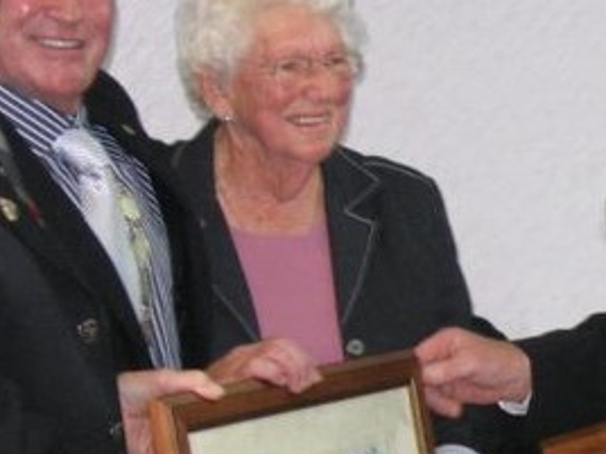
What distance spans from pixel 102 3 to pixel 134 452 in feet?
2.51

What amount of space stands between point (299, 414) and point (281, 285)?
20.7 inches

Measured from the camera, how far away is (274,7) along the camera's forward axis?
126 inches

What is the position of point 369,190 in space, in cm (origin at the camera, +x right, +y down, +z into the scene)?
(11, -6, 323)

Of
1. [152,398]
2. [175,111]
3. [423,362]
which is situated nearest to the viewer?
[152,398]

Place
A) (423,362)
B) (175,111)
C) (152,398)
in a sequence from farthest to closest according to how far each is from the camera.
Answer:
(175,111) → (423,362) → (152,398)

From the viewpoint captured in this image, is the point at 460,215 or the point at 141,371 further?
the point at 460,215

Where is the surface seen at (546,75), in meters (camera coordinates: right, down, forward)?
(0.66, -0.41, 5.30)

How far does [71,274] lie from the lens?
8.01 feet

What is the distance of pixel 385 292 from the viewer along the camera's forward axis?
3.13 meters

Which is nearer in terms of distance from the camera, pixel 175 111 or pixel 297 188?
pixel 297 188

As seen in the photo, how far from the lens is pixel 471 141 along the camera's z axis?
5.26 meters

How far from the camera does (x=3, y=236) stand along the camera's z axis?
2.36m

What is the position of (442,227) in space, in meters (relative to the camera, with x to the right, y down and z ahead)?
(0.23, 0.00, 3.27)

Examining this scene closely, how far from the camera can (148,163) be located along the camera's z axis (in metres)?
2.98

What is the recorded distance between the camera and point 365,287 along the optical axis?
10.3 ft

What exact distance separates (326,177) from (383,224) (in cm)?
14

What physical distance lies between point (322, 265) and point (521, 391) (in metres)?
0.48

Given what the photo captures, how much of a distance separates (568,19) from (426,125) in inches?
19.5

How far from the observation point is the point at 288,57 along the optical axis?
10.4 ft

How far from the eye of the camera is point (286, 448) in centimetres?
266

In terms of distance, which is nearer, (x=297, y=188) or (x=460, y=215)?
(x=297, y=188)

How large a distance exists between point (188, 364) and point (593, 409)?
3.23ft
